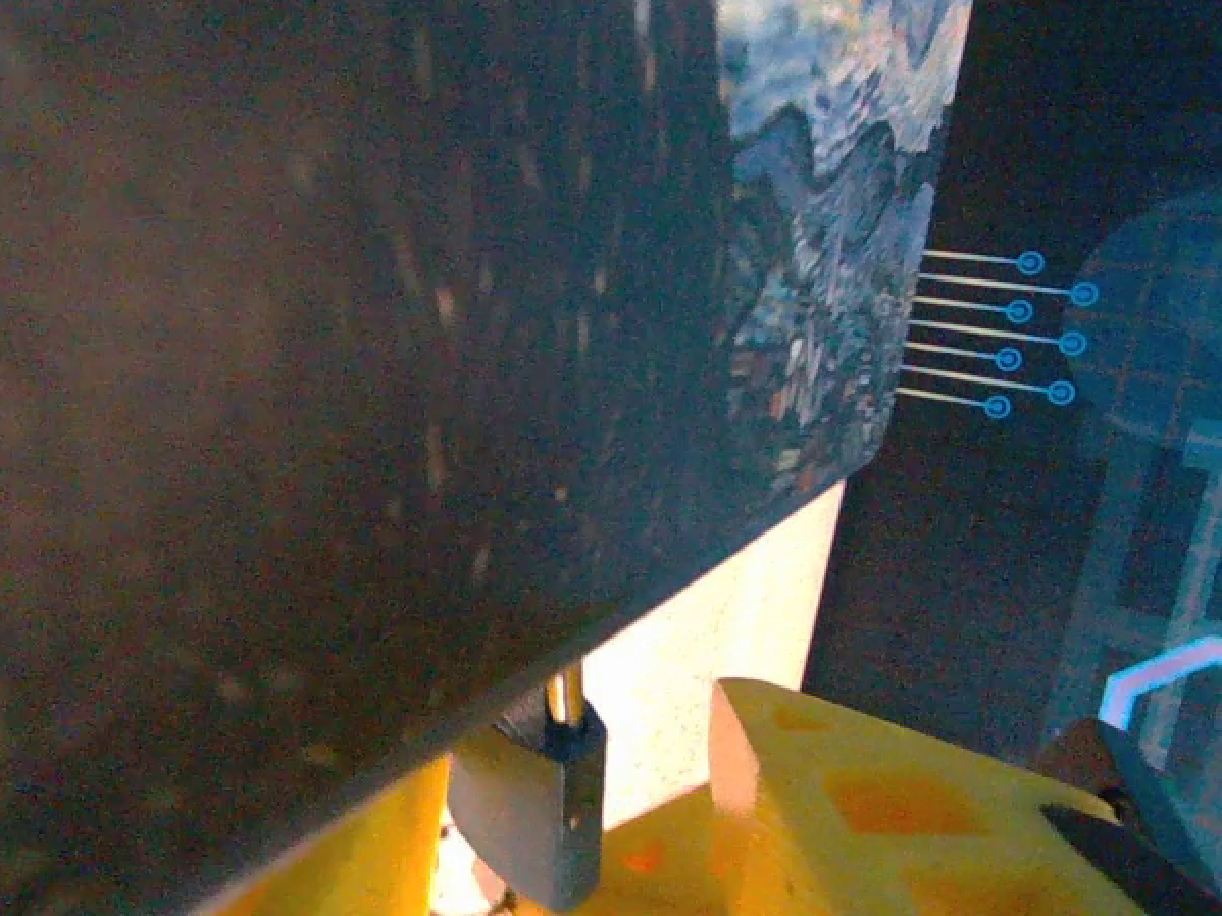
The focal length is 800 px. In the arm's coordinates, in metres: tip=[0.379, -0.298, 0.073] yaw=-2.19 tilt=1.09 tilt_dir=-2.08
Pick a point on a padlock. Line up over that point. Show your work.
Padlock: at (525, 821)
Where the gripper would land: (579, 717)
Gap right in the image: about -0.011 m
Gap up in the image: about -0.008 m
Image right, in the arm's axes = (cos(yaw), sin(yaw)) = (cos(-2.19), sin(-2.19)) = (-0.580, -0.814)
Image up, in the arm's axes = (-sin(yaw), cos(yaw)) = (0.814, -0.580)
Move = gap right * image right + gap up * image up = -0.011 * (-0.580, -0.814) + (-0.008) * (0.814, -0.580) = (0.000, 0.014) m
New position = tip + move = (0.379, -0.298) + (0.000, 0.014) = (0.379, -0.284) m
Length of the move = sqrt(0.000^2 + 0.014^2) = 0.014 m
Lined up before the move (within 0.02 m)? 0.014 < 0.02, so yes
